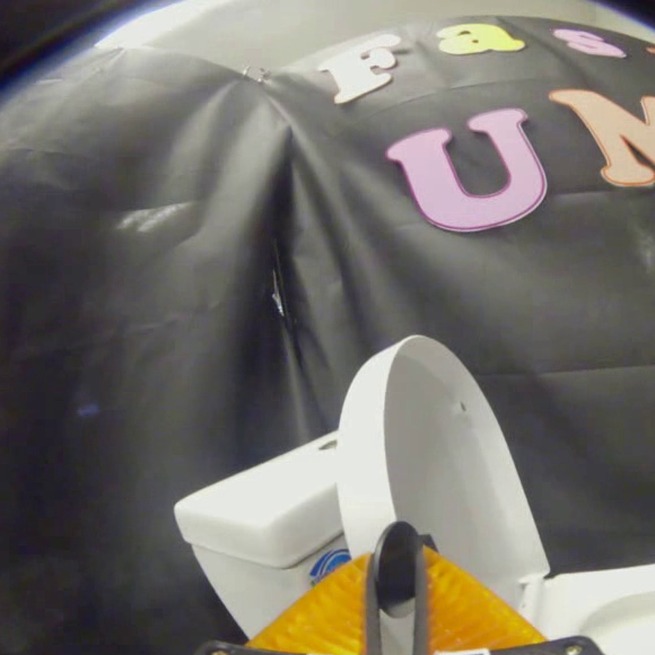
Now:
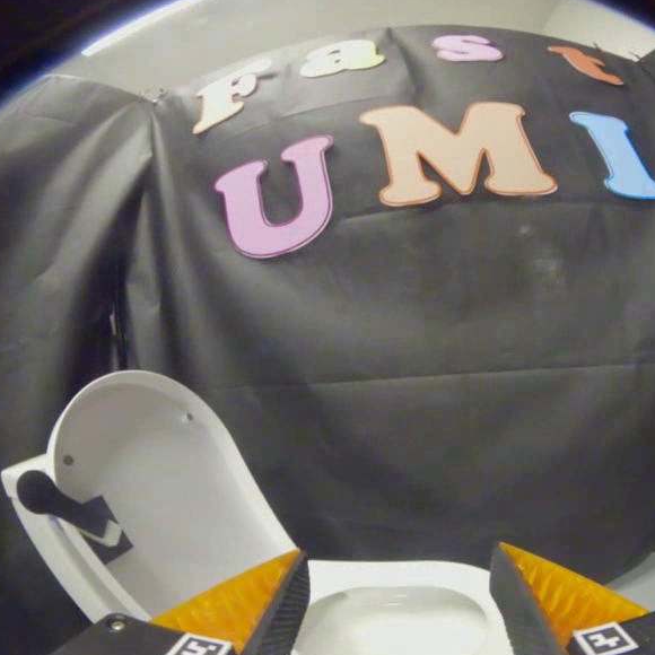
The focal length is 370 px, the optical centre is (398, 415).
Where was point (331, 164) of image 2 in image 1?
[532, 137]
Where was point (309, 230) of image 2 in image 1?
[525, 203]
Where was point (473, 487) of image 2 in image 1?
out of view
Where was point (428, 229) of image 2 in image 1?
[649, 213]
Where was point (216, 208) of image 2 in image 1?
[392, 178]
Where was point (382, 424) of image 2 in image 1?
[622, 417]
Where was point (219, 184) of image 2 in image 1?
[393, 152]
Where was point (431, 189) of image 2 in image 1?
[647, 173]
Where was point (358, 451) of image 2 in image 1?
[594, 448]
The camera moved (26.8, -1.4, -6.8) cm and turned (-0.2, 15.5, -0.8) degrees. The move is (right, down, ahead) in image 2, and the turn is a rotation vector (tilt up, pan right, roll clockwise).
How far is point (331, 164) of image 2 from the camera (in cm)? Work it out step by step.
Same point in image 1: (532, 137)
Lens distortion: too large to triangulate
Depth ≈ 59.7 cm
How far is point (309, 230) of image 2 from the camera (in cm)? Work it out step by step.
Same point in image 1: (525, 203)
Lens distortion: too large to triangulate
Depth ≈ 66.2 cm
